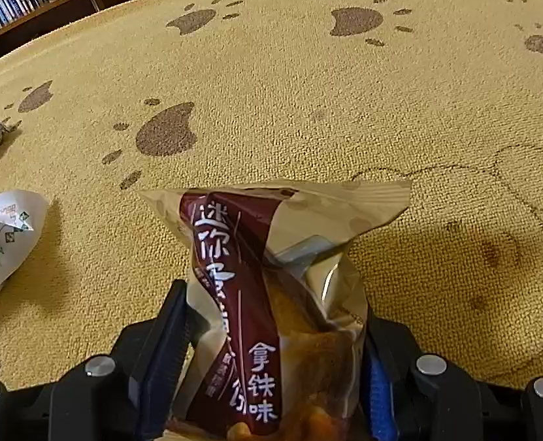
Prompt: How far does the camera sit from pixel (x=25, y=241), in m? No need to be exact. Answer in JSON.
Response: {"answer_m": 0.17}

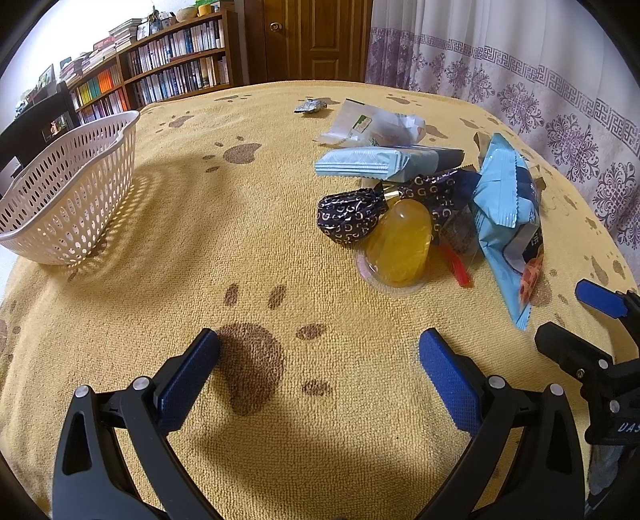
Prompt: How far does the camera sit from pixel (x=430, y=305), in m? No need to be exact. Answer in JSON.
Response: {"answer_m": 0.12}

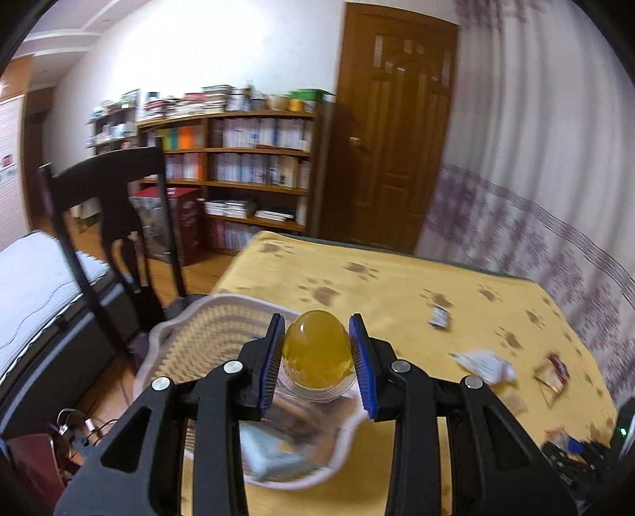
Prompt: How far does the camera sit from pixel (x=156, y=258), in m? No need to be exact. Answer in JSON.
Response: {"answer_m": 1.68}

